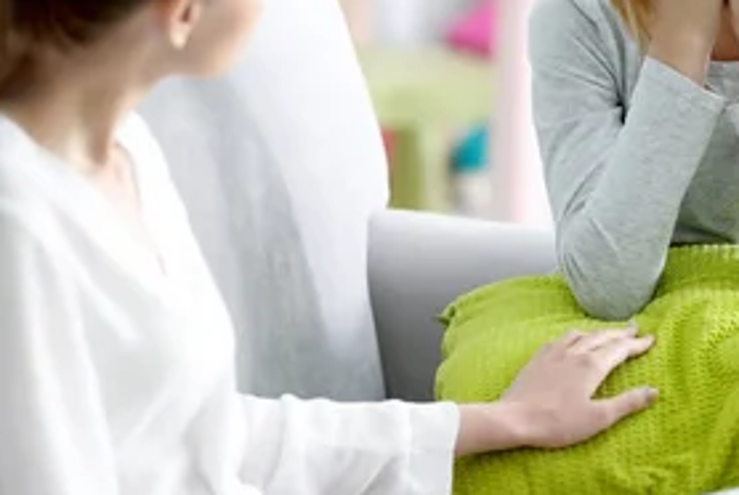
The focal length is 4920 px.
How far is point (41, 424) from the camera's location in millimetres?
2783

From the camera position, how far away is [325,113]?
3.95 metres

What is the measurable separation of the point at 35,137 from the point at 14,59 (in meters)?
0.05

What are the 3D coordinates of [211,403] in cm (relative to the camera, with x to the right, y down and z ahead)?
(-10, 10, 305)

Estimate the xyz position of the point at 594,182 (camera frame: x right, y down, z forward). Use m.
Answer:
(0.17, -0.05, 3.66)

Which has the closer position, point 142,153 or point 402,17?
point 142,153

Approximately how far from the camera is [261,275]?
379cm

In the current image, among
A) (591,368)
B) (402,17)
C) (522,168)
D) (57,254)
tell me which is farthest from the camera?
(402,17)

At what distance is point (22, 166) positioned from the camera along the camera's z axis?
284cm

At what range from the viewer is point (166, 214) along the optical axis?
313 cm

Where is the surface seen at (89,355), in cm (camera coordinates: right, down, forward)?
(-16, 6, 286)

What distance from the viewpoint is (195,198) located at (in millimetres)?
3762

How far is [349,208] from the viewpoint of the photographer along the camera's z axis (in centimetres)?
394

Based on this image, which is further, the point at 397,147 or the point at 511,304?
the point at 397,147

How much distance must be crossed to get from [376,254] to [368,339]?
148mm

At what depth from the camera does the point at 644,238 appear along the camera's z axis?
11.7ft

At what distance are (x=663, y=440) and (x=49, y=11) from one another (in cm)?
76

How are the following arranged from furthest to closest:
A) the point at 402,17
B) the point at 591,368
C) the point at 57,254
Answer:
the point at 402,17, the point at 591,368, the point at 57,254

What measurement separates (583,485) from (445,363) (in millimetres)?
290

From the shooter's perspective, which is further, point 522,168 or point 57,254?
point 522,168

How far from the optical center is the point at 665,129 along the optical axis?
11.7 ft

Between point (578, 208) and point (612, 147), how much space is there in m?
0.05

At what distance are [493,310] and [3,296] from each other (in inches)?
39.6
